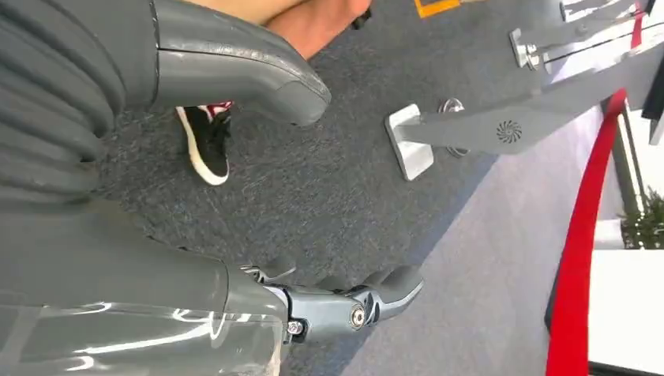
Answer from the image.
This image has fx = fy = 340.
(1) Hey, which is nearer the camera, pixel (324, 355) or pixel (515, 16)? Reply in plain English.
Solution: Going with pixel (324, 355).
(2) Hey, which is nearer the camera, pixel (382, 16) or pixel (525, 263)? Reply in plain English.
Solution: Going with pixel (382, 16).
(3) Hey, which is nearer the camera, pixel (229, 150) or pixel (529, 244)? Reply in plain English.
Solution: Going with pixel (229, 150).
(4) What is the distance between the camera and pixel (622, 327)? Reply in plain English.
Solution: It's about 10.6 feet away.
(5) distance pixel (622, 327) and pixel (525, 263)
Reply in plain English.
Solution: approx 4.9 feet
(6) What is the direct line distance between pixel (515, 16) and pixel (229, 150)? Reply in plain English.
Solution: approx 12.1 feet
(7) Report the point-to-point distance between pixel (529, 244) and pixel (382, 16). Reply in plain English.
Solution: approx 7.3 feet
